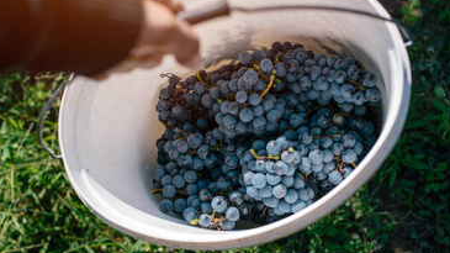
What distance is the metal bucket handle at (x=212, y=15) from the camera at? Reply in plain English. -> The depth of the metal bucket handle at (x=212, y=15) is 535 mm.
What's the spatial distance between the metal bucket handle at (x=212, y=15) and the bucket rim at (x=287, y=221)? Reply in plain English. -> As the crow flies, the metal bucket handle at (x=212, y=15) to the bucket rim at (x=287, y=221) is 166 mm.
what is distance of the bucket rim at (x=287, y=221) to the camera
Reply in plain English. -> The bucket rim at (x=287, y=221) has a depth from the camera of 554 mm.
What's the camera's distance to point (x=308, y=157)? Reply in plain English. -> Judging by eye, point (x=308, y=157) is 654 mm from the camera.
